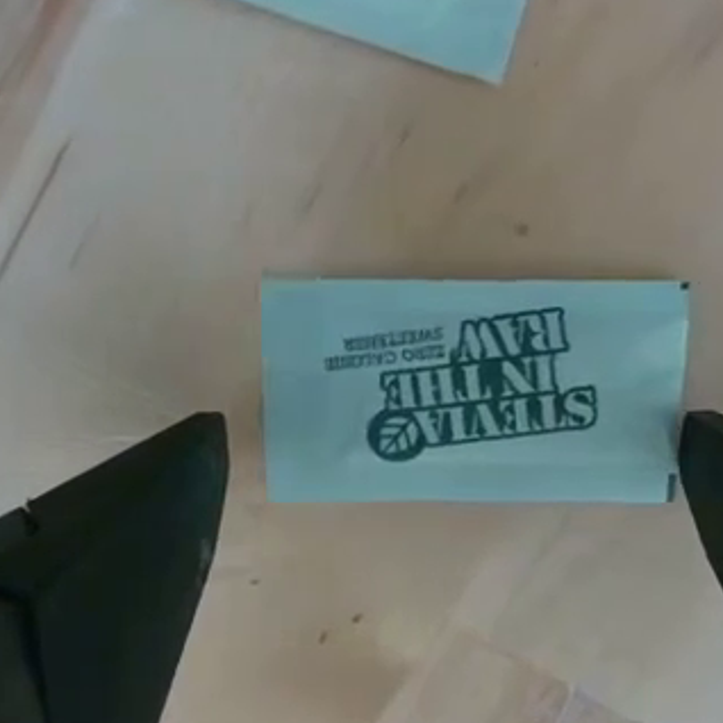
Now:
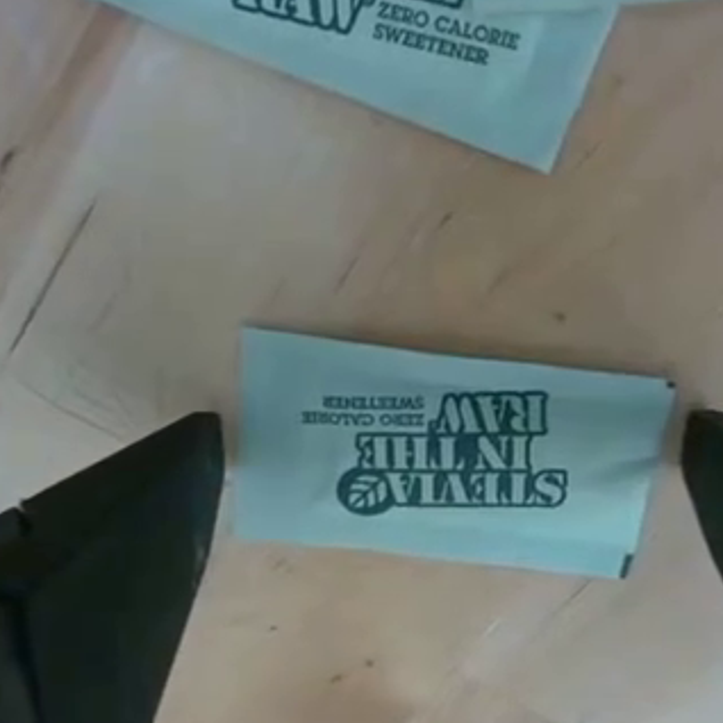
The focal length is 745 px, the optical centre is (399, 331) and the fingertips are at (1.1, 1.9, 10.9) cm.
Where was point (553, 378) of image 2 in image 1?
[567, 292]
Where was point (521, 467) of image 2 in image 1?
[548, 388]
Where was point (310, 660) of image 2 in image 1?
[296, 617]
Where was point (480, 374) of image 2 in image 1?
[496, 296]
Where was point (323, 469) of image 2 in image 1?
[352, 417]
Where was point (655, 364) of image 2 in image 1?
[644, 270]
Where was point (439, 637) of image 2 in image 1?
[429, 584]
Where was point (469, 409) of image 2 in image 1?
[488, 334]
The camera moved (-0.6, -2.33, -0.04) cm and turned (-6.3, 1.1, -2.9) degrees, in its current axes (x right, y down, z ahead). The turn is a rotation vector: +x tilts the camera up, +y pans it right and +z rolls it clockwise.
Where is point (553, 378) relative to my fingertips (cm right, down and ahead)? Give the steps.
Match in image 1: (567, 292)
Lens distortion: small
Without the rotation = (567, 292) rotated by (6.3, -1.1, 2.9) degrees = (558, 218)
Shift in y = 218 − 378 = -160 px
Pixels from centre = 218 − 331 = -113 px
Depth = (focal length × move down − pixels from centre × move ahead) / shift = (745 × (-2.33) − (-113) × (-0.04)) / (-160) = (-1735.85 − 4.52) / (-160) = -1740.37 / (-160) = 10.9 cm
Right of the camera = (x − centre x) × depth / focal length = (553 − 399) × 10.9 / 745 = 2.3 cm
Down from the camera = (y − centre y) × depth / focal length = (378 − 331) × 10.9 / 745 = 0.7 cm
From the fingertips = (right, down, depth) − fingertips = (2.3, 0.7, 10.9) − (1.1, 1.9, 10.9) = (1.2, -1.2, 0.0) cm
Would the fingertips close on that exact spot? maybe
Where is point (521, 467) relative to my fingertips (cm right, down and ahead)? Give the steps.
Match in image 1: (548, 388)
Lens distortion: small
Without the rotation = (548, 388) rotated by (6.3, -1.1, 2.9) degrees = (532, 313)
Shift in y = 313 − 467 = -154 px
Pixels from centre = 313 − 331 = -18 px
Depth = (focal length × move down − pixels from centre × move ahead) / shift = (745 × (-2.33) − (-18) × (-0.04)) / (-154) = (-1735.85 − 0.72) / (-154) = -1736.57 / (-154) = 11.3 cm
Right of the camera = (x − centre x) × depth / focal length = (521 − 399) × 11.3 / 745 = 1.9 cm
Down from the camera = (y − centre y) × depth / focal length = (467 − 331) × 11.3 / 745 = 2.1 cm
From the fingertips = (right, down, depth) − fingertips = (1.9, 2.1, 11.3) − (1.1, 1.9, 10.9) = (0.8, 0.2, 0.4) cm
Would the fingertips close on that exact spot? yes
